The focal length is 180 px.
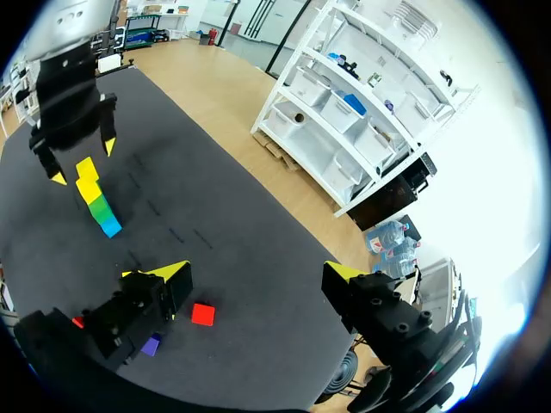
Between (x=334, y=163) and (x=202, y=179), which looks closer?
(x=202, y=179)

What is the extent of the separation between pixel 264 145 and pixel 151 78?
1689mm

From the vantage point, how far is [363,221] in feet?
4.976

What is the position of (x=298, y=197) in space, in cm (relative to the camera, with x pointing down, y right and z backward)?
(-2.5, 27.4, -144.8)

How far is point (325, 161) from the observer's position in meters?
1.608

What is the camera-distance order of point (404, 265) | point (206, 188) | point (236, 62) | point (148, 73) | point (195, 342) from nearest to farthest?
point (195, 342), point (206, 188), point (404, 265), point (148, 73), point (236, 62)

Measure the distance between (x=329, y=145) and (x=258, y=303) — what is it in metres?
1.740

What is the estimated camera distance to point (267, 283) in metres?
0.307

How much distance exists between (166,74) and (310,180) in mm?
2188

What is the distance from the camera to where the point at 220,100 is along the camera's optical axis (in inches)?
67.99

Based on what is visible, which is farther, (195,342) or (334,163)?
(334,163)

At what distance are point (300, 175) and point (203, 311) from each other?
4.887ft

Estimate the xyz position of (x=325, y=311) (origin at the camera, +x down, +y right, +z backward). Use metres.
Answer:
(0.238, 0.132, -0.320)

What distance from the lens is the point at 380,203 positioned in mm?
1338

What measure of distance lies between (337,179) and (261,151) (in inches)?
27.14

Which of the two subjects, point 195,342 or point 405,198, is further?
point 405,198

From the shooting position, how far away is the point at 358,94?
1211 mm

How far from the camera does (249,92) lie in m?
2.032

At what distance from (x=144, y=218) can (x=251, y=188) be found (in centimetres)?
23.2

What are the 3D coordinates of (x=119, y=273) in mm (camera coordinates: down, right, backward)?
(116, -231, -204)

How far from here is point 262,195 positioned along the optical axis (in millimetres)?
401

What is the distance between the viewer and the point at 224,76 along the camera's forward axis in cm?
206.5

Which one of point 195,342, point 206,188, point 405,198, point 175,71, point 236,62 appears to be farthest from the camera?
point 236,62
